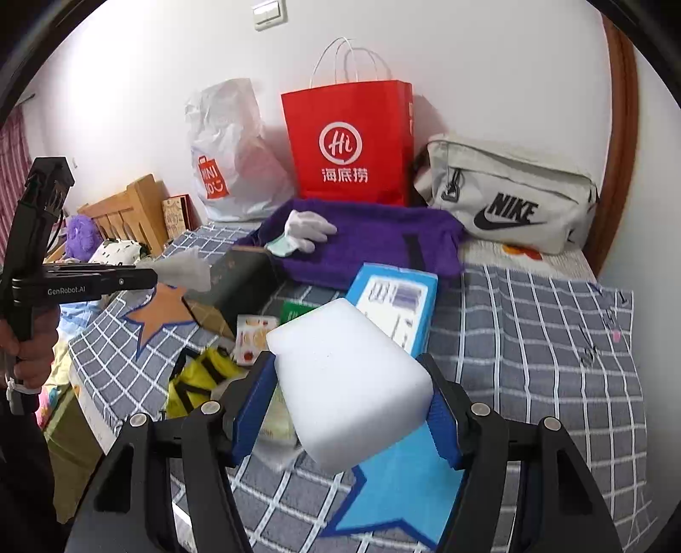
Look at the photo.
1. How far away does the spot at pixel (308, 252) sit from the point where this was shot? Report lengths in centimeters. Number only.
43.3
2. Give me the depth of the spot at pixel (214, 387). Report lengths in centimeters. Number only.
24.6
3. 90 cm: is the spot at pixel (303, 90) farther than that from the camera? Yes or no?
no
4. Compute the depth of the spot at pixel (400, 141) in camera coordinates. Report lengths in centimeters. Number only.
40.2
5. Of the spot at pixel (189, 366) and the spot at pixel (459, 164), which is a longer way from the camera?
spot at pixel (459, 164)
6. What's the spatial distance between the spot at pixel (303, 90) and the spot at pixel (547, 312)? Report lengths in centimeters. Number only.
55.3
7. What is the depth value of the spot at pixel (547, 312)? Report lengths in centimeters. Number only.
29.1
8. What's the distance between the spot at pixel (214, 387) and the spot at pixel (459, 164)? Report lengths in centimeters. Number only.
48.9
